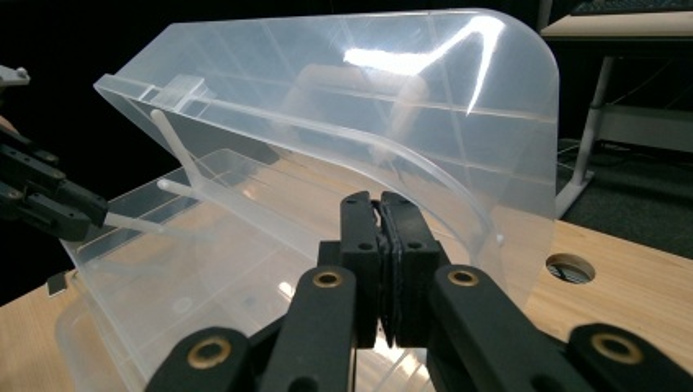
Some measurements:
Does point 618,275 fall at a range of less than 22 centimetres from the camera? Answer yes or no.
no
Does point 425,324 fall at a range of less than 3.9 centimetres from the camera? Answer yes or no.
no
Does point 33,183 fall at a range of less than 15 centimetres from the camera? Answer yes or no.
no
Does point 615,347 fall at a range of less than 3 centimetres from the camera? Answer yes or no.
no
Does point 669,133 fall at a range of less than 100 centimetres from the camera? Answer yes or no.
no
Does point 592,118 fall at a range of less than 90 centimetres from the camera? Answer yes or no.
no
